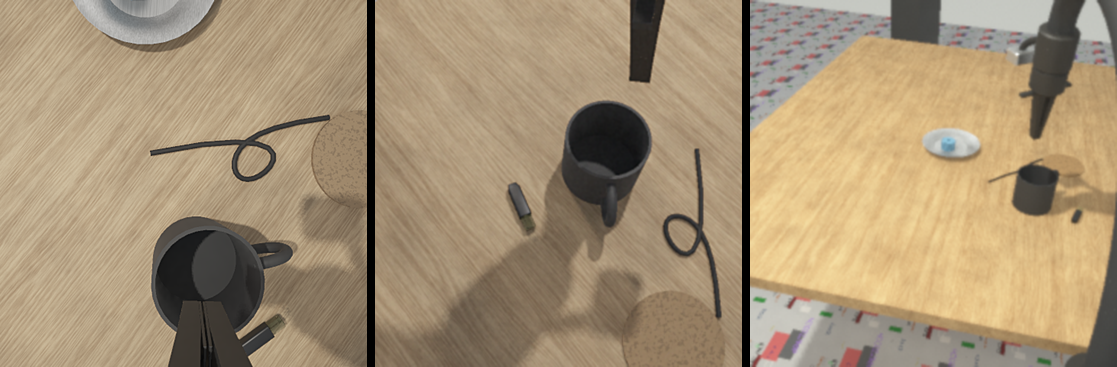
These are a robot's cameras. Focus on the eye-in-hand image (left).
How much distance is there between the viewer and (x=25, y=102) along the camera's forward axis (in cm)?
28.7

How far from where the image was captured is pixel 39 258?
286 mm

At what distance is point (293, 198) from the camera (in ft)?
1.014

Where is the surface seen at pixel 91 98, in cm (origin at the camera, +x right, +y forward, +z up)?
(-9.1, 29.3, 8.4)

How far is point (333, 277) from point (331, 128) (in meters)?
0.152

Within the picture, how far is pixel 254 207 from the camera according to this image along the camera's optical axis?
1.002 feet

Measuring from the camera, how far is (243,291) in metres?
0.259

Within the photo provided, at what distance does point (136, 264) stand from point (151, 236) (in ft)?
0.101

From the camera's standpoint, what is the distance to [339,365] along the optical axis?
310 mm

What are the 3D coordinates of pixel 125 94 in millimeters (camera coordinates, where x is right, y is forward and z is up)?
(-58, 296, 88)

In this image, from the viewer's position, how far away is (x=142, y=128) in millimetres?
297

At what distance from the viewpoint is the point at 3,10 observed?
28.7 centimetres

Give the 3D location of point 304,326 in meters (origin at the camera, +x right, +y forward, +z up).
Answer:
(0.122, 0.308, -0.146)

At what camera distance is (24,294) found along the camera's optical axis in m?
0.284
